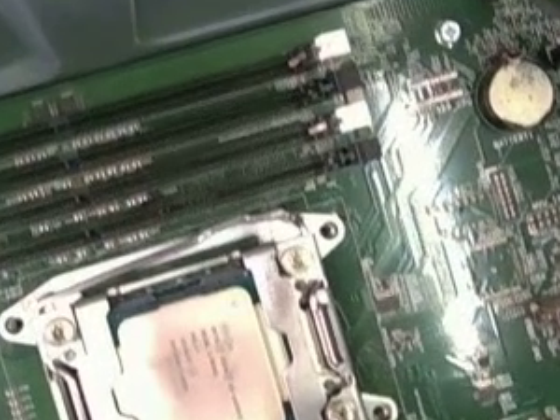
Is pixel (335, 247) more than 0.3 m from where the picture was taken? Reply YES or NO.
NO

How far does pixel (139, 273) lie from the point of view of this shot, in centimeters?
Close to 20.7 cm.

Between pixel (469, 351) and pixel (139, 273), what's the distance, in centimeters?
Somewhere around 10.1 cm.

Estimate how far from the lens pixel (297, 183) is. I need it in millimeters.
Roughly 217 mm from the viewpoint.

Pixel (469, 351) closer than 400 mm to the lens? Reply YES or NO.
YES

